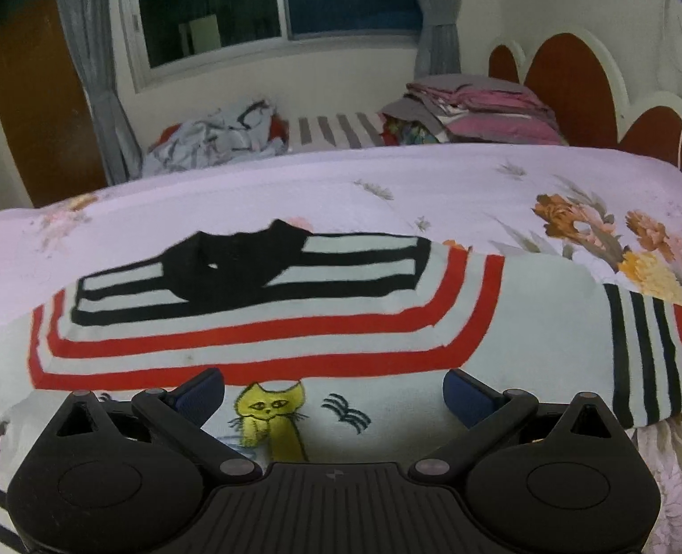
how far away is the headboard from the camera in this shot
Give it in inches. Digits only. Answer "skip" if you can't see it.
37.0
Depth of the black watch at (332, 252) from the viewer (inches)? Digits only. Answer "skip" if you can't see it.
skip
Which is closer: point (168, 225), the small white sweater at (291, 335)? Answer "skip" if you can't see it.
small white sweater at (291, 335)
